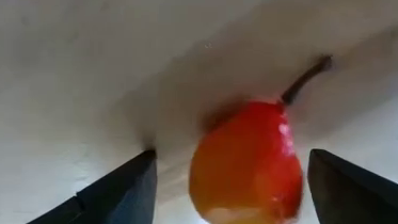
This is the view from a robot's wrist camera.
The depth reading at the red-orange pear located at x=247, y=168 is 8.7 cm.
